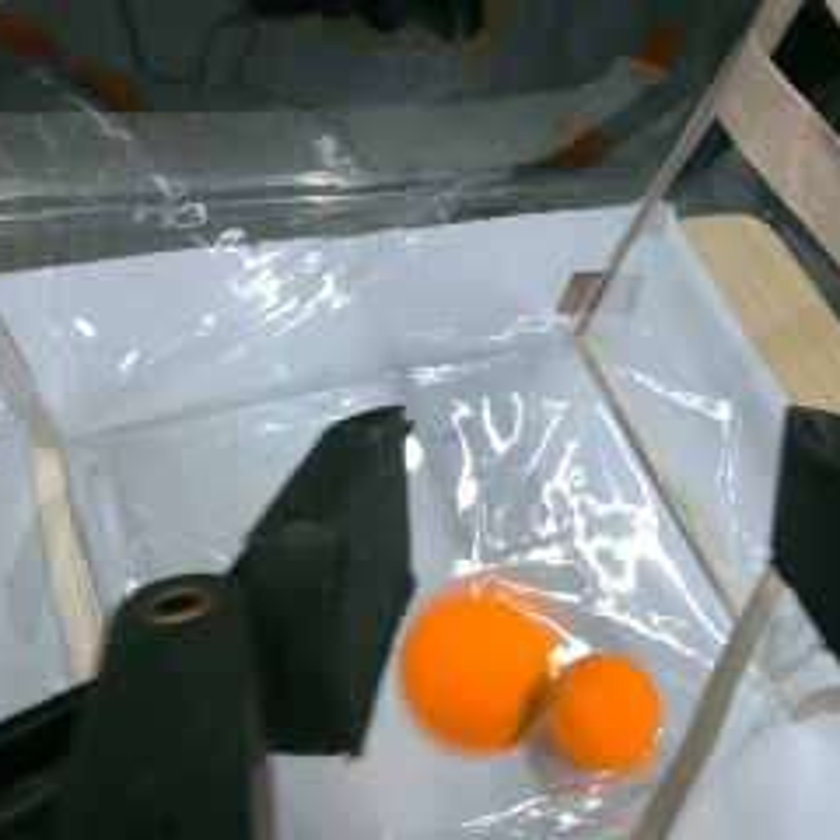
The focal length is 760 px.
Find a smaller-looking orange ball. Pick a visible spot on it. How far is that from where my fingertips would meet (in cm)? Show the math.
Where the fingertips would meet: pixel (590, 463), depth ~ 11.2 cm
Smaller-looking orange ball: pixel (603, 712), depth ~ 26.3 cm
Ahead = object depth - fingertip depth = 26.3 - 11.2 = 15.1 cm
Right of the fingertips ~ 1.6 cm
Down from the fingertips ~ 9.5 cm
Total distance = sqrt(ahead**2 + right**2 + down**2) = sqrt(15.1**2 + 1.6**2 + 9.5**2) = 17.9 cm
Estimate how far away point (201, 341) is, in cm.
31.9
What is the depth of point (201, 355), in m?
0.317
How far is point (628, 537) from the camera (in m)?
0.337
